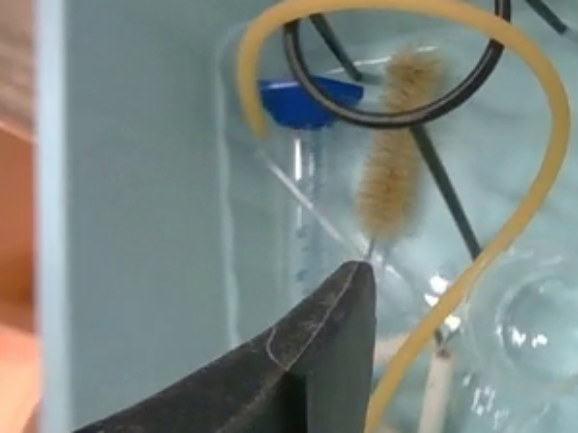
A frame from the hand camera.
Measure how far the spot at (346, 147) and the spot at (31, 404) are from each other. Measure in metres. Estimated: 0.194 m.
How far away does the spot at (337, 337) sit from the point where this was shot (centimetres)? Approximately 11.2 cm.
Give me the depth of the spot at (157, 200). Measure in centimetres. 35.5 cm from the camera.
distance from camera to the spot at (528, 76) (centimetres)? Roughly 39.3 cm from the viewpoint.
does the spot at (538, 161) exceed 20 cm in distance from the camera Yes.
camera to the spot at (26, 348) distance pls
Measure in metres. Looks like 0.449 m.
